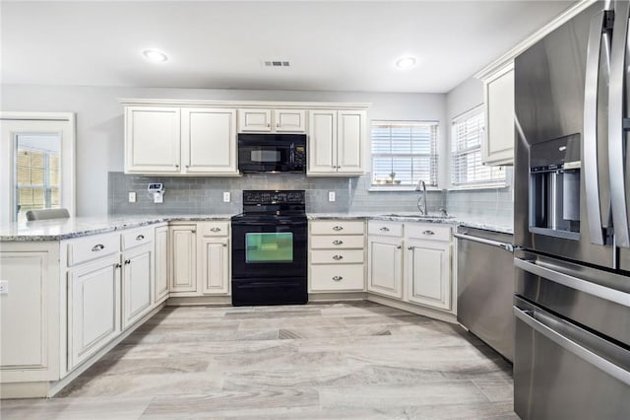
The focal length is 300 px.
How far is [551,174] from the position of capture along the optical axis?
1.25m

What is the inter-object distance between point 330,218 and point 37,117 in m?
3.51

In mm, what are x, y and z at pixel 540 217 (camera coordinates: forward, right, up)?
(1293, 961, -31)

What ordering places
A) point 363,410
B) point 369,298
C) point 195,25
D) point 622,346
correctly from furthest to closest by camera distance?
point 369,298, point 195,25, point 363,410, point 622,346

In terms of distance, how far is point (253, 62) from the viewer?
2.93 m

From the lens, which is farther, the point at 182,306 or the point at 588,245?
the point at 182,306

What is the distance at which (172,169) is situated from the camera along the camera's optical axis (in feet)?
10.8

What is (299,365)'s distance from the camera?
1.97 m

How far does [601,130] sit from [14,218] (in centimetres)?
509

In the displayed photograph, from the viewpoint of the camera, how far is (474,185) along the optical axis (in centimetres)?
319

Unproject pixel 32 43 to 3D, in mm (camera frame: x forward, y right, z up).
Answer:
(2588, -2402, 1413)

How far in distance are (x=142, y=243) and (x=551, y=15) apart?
139 inches

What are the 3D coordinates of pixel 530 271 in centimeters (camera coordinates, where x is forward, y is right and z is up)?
(132, 94, -27)

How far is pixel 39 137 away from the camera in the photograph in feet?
11.6

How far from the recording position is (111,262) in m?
2.06

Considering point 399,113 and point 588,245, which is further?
point 399,113

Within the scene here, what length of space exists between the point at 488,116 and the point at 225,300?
2.94m

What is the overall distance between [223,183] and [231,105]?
0.91 meters

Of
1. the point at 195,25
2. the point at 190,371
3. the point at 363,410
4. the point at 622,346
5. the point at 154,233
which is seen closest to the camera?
the point at 622,346

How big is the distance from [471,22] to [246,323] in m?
2.98

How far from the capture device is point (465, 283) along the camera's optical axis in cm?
235

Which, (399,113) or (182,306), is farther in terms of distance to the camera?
(399,113)

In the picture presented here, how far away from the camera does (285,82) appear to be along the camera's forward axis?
11.2 feet
